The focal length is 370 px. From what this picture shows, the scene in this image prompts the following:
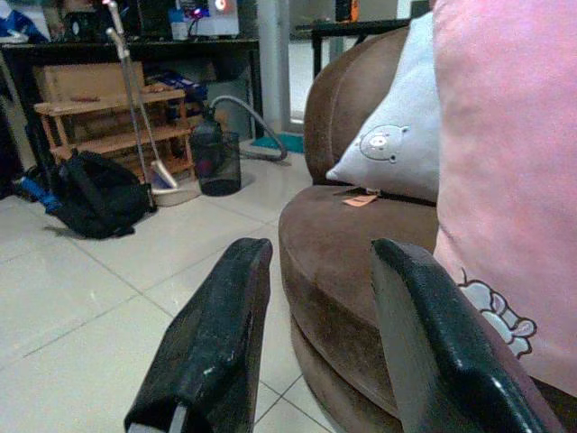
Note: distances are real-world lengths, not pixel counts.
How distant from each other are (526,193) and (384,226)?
0.963 ft

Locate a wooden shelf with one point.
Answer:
(107, 135)

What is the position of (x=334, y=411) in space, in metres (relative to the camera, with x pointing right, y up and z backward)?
(0.074, -0.352, -0.664)

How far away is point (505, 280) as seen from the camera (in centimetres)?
29.7

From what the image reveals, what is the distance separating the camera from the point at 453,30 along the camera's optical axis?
327mm

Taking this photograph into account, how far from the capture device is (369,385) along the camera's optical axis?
509 millimetres

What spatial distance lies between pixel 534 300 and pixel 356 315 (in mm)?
227

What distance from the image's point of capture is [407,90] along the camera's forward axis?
65.5 cm

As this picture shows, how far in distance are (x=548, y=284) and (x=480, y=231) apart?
62mm

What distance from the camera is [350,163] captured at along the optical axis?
0.664 meters

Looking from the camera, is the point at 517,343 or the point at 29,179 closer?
the point at 517,343

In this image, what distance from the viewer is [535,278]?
277 mm

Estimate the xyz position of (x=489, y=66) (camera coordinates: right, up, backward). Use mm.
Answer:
(158, 121, -294)

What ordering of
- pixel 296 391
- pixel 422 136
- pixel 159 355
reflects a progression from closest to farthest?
1. pixel 159 355
2. pixel 422 136
3. pixel 296 391

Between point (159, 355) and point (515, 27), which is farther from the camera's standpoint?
point (515, 27)

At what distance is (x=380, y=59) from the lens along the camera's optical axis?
0.770 meters

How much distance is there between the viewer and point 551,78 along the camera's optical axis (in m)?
0.259

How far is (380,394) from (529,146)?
14.73 inches
